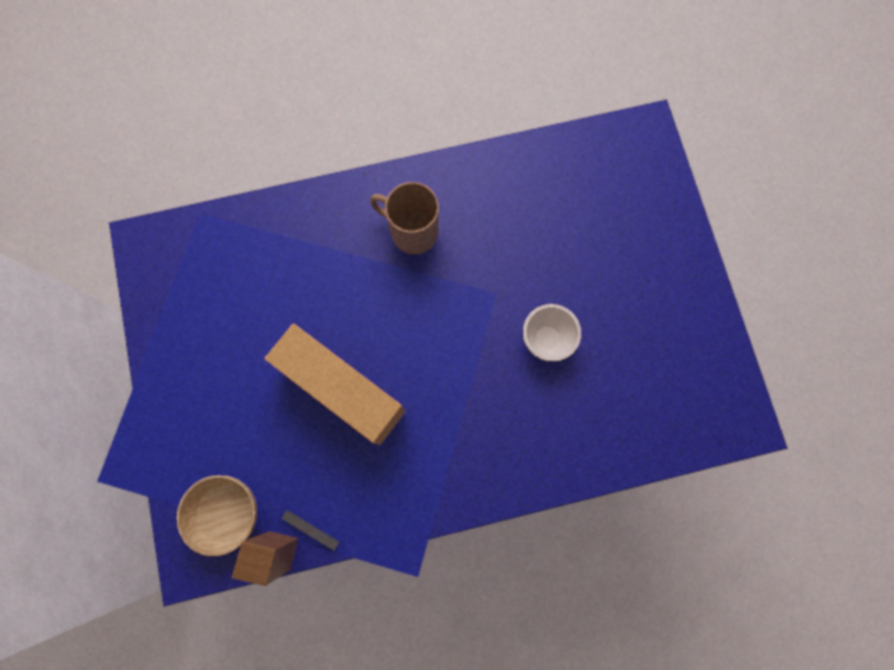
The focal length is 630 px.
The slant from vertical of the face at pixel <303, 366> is 90°.
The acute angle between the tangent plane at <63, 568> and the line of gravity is 0°.
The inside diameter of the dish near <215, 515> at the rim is 10 cm.
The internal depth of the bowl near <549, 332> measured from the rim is 4 cm.
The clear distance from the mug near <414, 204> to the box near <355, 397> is 20 cm.
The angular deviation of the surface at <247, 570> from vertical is 90°.
